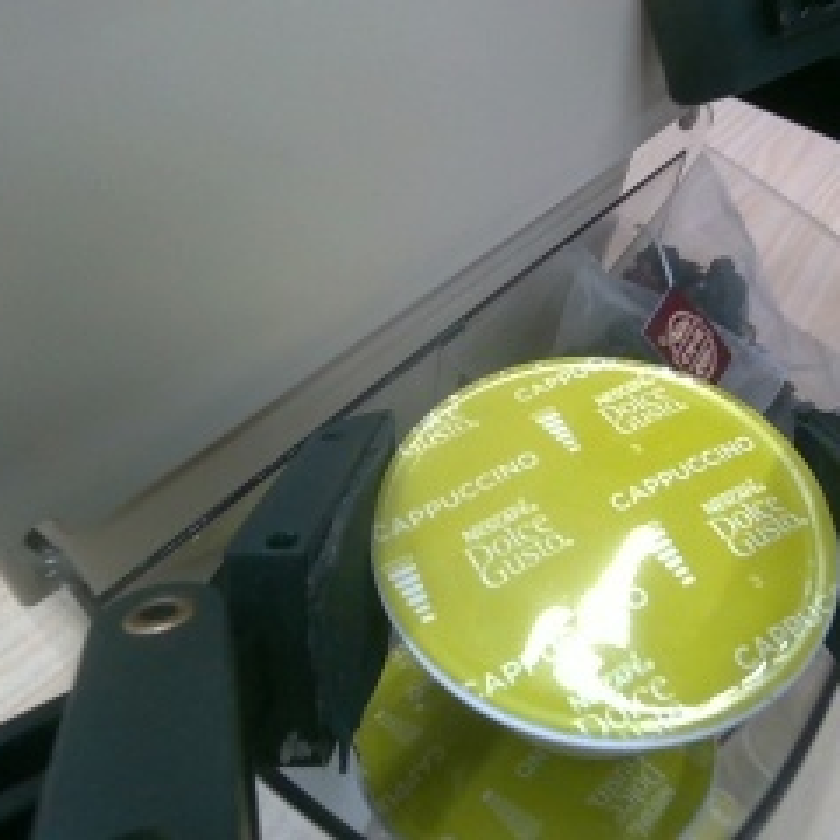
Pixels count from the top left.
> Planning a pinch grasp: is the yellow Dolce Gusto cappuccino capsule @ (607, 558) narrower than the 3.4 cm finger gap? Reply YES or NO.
NO
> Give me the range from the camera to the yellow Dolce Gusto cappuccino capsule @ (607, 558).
7.5 cm
